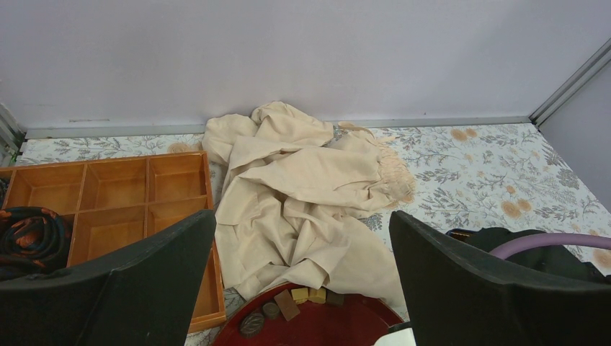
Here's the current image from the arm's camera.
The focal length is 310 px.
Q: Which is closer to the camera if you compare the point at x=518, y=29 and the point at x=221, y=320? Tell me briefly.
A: The point at x=221, y=320 is closer to the camera.
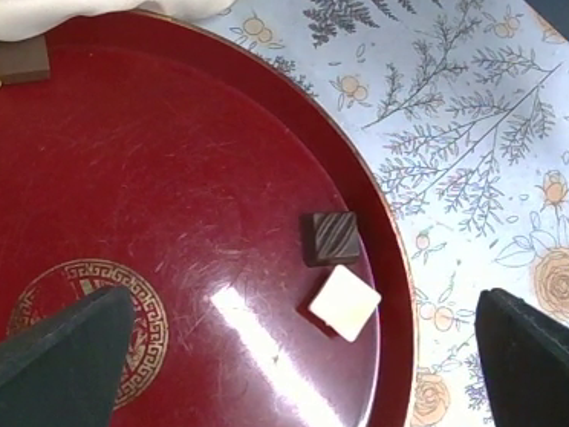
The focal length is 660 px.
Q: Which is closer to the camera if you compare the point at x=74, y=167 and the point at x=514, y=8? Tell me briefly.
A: The point at x=74, y=167 is closer to the camera.
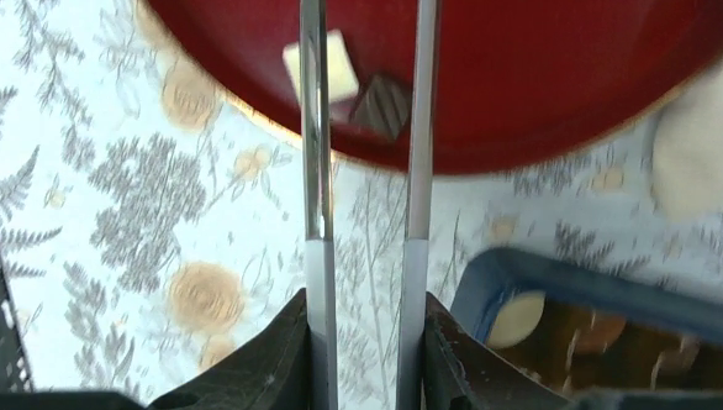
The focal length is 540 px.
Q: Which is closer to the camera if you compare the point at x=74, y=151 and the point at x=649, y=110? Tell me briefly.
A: The point at x=649, y=110 is closer to the camera.
